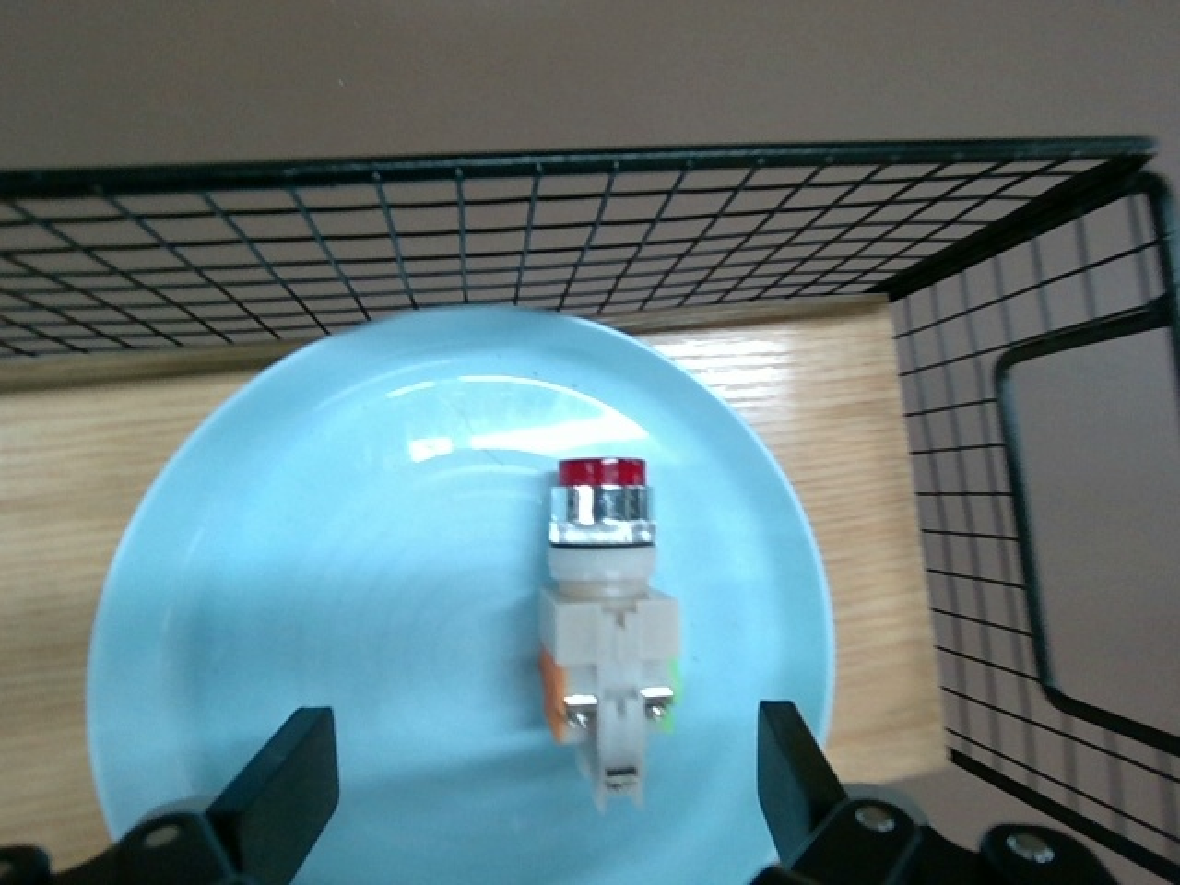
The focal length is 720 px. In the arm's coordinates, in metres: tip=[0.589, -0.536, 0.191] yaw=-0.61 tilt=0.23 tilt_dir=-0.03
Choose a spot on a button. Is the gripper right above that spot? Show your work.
Button: at (603, 625)
Going straight down, the gripper lands at: (530, 664)
Error right in the picture ≈ 0.018 m
Error up in the picture ≈ 0.016 m
Picture right, in the arm's axes = (cos(yaw), sin(yaw)) = (cos(-0.61), sin(-0.61)) = (0.820, -0.573)
Picture up, in the arm's axes = (-sin(yaw), cos(yaw)) = (0.573, 0.820)
Move = error right × picture right + error up × picture up = 0.018 × (0.820, -0.573) + 0.016 × (0.573, 0.820) = (0.024, 0.003) m
New position = tip + move = (0.589, -0.536) + (0.024, 0.003) = (0.613, -0.533) m
Distance to move = √(0.024² + 0.003²) = 0.024 m
Lined up (within 0.02 m)? 0.024 ≥ 0.02, so no
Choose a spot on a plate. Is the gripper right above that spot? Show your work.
Plate: at (332, 589)
Going straight down, the gripper lands at: (530, 664)
Error right in the picture ≈ -0.057 m
Error up in the picture ≈ 0.025 m
Picture right, in the arm's axes = (cos(yaw), sin(yaw)) = (cos(-0.61), sin(-0.61)) = (0.820, -0.573)
Picture up, in the arm's axes = (-sin(yaw), cos(yaw)) = (0.573, 0.820)
Move = error right × picture right + error up × picture up = -0.057 × (0.820, -0.573) + 0.025 × (0.573, 0.820) = (-0.032, 0.053) m
New position = tip + move = (0.589, -0.536) + (-0.032, 0.053) = (0.557, -0.483) m
Distance to move = √((-0.032)² + 0.053²) = 0.062 m
Lined up (within 0.02 m)? 0.062 ≥ 0.02, so no
